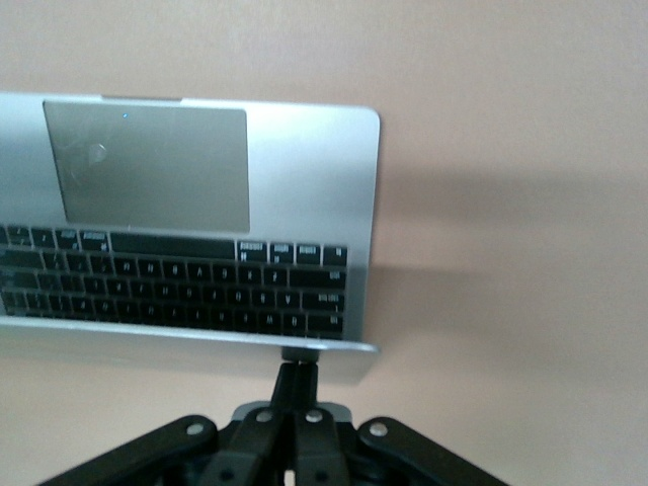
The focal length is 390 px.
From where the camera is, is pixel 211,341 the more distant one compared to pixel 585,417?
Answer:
No
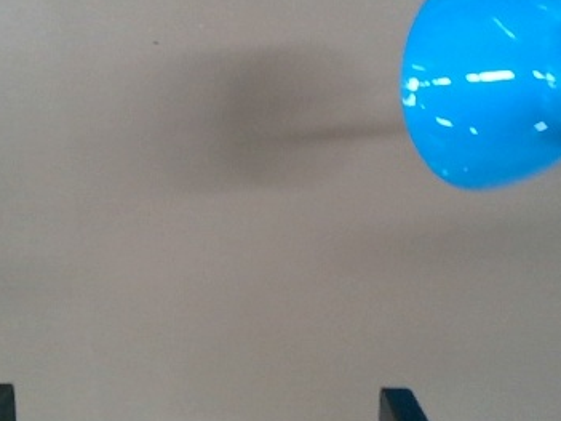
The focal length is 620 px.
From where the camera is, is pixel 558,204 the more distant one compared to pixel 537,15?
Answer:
Yes
